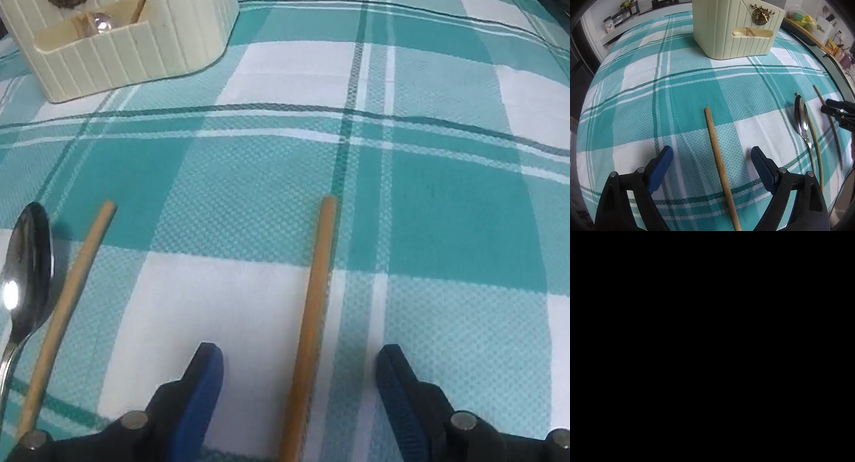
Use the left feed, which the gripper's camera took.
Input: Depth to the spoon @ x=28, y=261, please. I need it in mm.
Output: Depth: 133 millimeters.
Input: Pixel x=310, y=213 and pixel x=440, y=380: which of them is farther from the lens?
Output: Pixel x=310, y=213 is farther.
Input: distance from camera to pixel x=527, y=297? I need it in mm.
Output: The depth is 122 millimeters.
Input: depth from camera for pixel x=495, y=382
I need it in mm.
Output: Roughly 107 millimeters from the viewpoint.
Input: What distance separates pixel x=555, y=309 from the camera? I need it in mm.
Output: About 117 millimeters.
